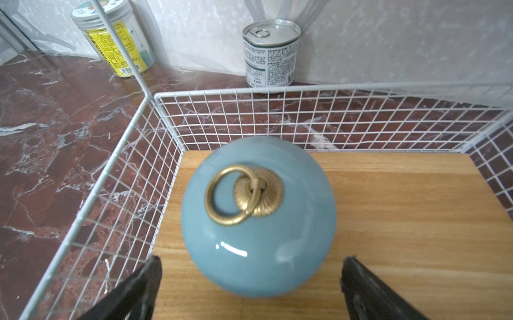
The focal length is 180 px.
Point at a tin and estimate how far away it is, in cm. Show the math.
Position in the image: (271, 37)
Endpoints: (244, 55), (297, 51)
Apparent span = √((297 - 244)² + (55 - 51)²) = 53 px
Physical span ≈ 6.9 cm
Depth = focal length × physical span / apparent span = 180 × 6.9 / 53 = 23.4 cm
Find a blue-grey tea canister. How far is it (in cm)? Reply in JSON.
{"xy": [259, 214], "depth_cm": 7.3}
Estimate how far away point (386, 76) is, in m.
0.261
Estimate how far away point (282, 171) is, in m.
0.083
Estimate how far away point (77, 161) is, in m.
0.231
